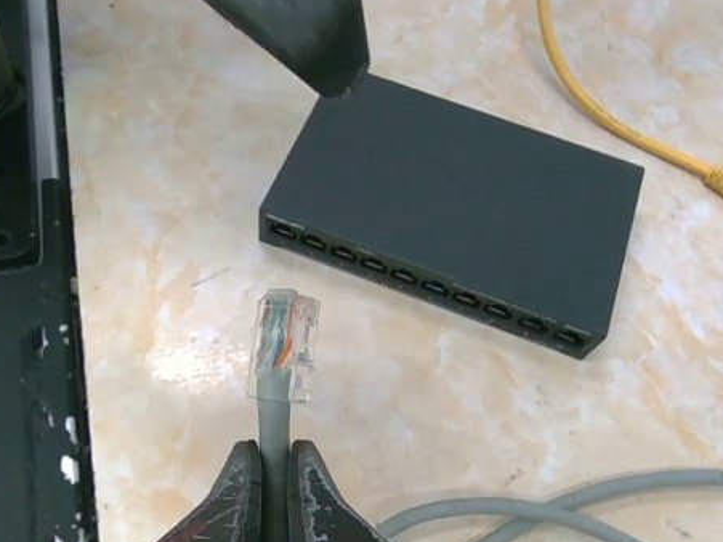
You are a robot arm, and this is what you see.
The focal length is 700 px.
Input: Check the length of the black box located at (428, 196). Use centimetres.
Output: ~15.6 centimetres
